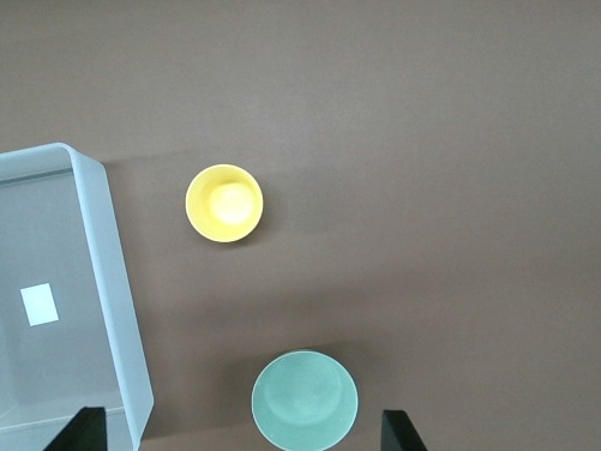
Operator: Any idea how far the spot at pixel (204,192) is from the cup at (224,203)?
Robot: I get 2.7 cm.
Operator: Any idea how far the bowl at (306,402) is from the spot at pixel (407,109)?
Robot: I get 36.1 cm.
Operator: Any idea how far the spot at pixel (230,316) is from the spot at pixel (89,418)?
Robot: I get 41.6 cm.
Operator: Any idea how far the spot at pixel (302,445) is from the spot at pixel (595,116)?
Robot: I get 50.0 cm.
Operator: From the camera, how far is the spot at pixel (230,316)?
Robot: 54.6 cm.
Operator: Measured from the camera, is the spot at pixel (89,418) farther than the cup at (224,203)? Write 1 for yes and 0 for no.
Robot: 0
